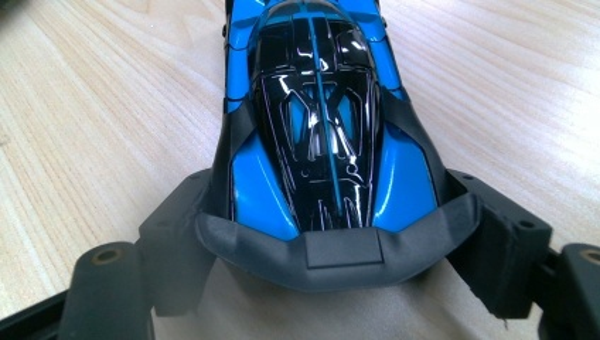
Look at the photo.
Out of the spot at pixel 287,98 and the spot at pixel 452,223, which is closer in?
That's the spot at pixel 452,223.

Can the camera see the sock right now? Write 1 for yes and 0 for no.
0

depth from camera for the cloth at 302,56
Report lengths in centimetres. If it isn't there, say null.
null

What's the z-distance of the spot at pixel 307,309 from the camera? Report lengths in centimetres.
Around 9.2 centimeters.

